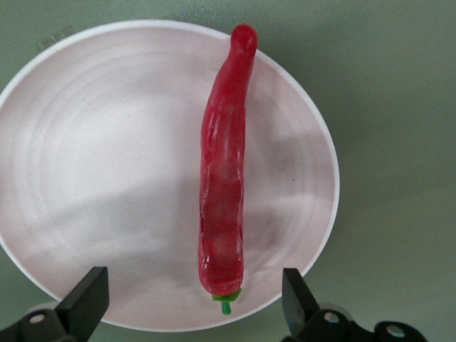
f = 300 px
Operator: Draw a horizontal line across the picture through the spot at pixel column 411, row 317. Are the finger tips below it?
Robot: no
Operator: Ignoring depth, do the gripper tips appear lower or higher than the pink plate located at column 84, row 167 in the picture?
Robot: lower
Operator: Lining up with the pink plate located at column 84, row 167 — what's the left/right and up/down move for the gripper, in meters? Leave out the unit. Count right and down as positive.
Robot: [-0.07, -0.06]
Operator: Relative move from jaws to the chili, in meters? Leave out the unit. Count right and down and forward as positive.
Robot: [+0.02, -0.06, -0.01]
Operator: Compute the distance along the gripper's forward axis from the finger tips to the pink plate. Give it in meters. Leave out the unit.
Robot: 0.02
